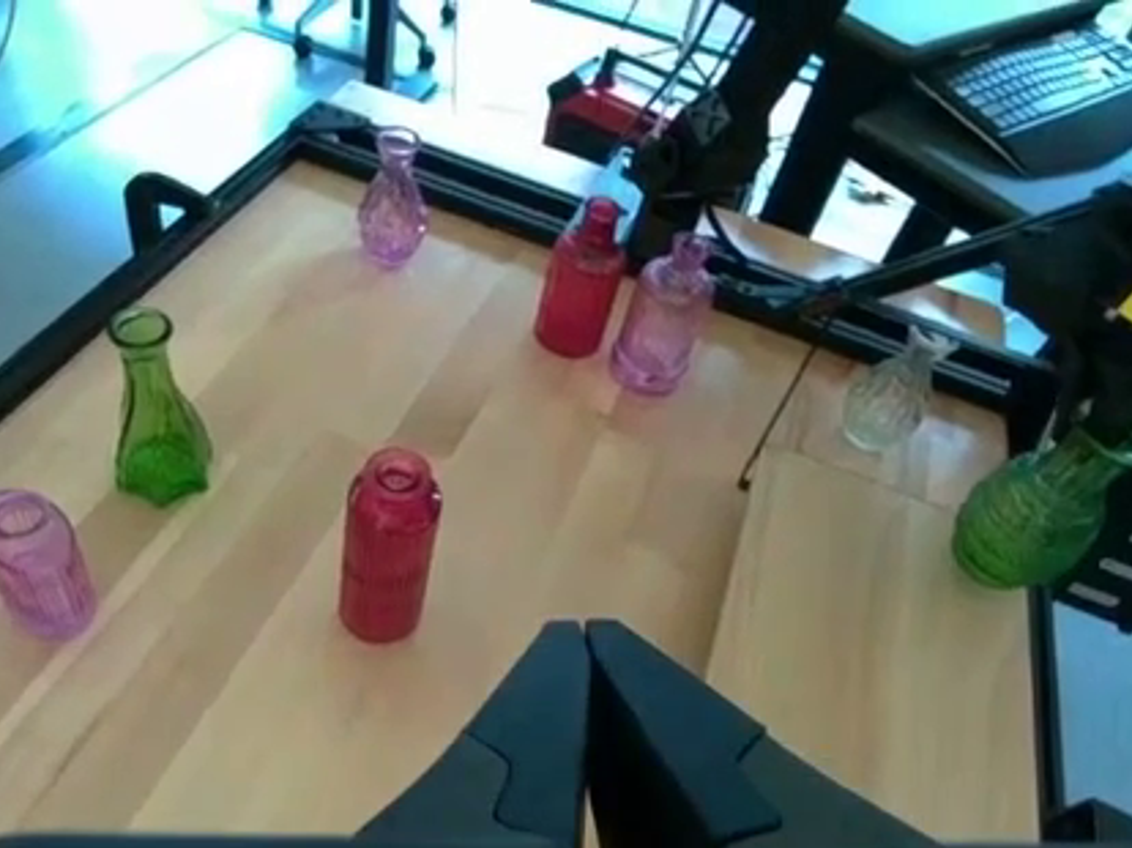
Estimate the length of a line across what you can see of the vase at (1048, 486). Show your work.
True span ≈ 6.4 cm
Opposite edges: (1018, 456), (1097, 535)
Span in pixels = sqrt((1097 - 1018)^2 + (535 - 456)^2) = 112 px
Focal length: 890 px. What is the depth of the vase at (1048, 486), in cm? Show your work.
Depth = focal length * true span / span in pixels = 890 * 6.4 / 112 = 50.9 cm
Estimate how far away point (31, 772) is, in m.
0.463
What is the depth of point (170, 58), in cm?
262.7
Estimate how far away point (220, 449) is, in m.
0.624
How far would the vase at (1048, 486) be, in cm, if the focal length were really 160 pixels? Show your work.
Depth = focal length * true span / span in pixels = 160 * 6.4 / 112 = 9.1 cm
